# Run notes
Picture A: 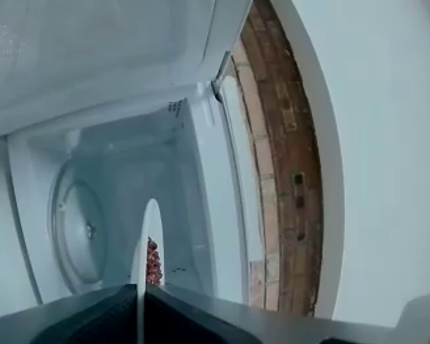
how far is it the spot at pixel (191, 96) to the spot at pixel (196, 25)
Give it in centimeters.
8.0 cm
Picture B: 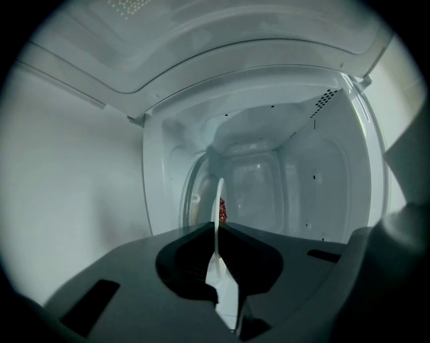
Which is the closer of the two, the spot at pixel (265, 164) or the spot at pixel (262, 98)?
The spot at pixel (262, 98)
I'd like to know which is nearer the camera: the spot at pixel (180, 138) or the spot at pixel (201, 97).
The spot at pixel (201, 97)
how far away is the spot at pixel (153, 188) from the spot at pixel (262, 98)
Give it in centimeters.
12.3 cm
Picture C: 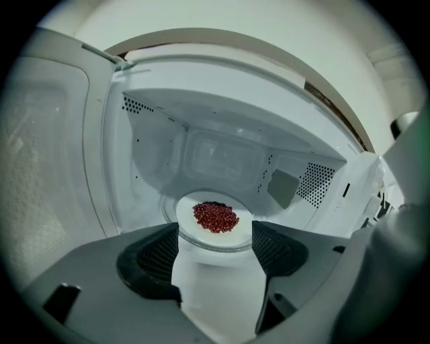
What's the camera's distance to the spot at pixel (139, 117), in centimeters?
9.3 cm
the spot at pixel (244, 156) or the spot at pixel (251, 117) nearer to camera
The spot at pixel (251, 117)
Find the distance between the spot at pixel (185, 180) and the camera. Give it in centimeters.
27.0 cm
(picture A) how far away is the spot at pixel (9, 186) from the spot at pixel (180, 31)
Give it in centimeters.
23.5 cm
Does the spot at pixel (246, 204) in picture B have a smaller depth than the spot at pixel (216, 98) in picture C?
No
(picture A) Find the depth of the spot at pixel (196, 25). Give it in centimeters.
10.7 cm
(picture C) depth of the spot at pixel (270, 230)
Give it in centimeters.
6.3 cm
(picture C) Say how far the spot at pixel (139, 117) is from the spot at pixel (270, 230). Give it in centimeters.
16.7 cm
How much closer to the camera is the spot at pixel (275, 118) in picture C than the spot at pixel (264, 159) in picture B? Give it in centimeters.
15.9 cm
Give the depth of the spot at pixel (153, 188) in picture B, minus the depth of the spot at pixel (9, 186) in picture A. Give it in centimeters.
-5.6 cm
